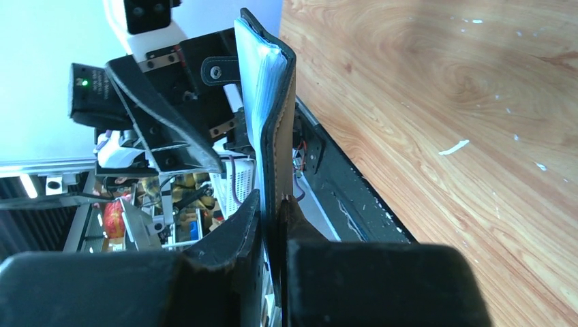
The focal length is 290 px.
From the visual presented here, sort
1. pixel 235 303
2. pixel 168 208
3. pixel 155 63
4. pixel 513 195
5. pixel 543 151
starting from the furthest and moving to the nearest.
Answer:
pixel 168 208 > pixel 155 63 > pixel 513 195 > pixel 543 151 > pixel 235 303

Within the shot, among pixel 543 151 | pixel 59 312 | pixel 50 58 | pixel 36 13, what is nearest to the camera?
pixel 59 312

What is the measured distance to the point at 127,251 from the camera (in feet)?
0.11

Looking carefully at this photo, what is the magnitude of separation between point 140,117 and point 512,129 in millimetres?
293

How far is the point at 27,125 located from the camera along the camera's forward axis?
2.351ft

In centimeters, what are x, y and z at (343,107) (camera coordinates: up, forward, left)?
(8.2, 44.5, -8.8)

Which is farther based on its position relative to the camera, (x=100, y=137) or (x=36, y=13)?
(x=36, y=13)

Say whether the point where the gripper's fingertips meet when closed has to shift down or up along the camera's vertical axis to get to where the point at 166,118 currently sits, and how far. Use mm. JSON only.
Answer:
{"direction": "up", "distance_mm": 51}

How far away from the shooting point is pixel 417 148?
30.8 cm

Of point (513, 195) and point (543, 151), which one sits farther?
point (513, 195)

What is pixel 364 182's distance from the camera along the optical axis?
40.5cm

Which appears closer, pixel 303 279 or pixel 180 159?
pixel 303 279

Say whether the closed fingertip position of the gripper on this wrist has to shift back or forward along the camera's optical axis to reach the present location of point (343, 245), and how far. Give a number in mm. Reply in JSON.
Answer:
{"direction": "back", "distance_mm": 114}

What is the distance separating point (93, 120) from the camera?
0.991 feet

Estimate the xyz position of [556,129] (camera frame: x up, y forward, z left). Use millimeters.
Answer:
(21, 191, -179)

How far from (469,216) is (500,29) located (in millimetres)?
153

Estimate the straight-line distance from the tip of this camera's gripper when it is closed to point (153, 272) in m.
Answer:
0.12

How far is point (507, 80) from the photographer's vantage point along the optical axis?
218mm

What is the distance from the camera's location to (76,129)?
29.86 inches

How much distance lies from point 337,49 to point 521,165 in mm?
309

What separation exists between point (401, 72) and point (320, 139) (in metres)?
0.21

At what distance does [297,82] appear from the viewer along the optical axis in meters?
0.61

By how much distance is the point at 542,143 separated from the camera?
0.653 feet

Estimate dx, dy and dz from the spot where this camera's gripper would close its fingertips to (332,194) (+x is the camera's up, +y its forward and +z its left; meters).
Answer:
(-0.036, 0.340, -0.083)

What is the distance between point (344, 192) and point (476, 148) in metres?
0.23

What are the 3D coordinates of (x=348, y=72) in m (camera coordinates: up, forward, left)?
(0.130, 0.425, -0.091)

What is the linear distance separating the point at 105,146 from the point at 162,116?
342 millimetres
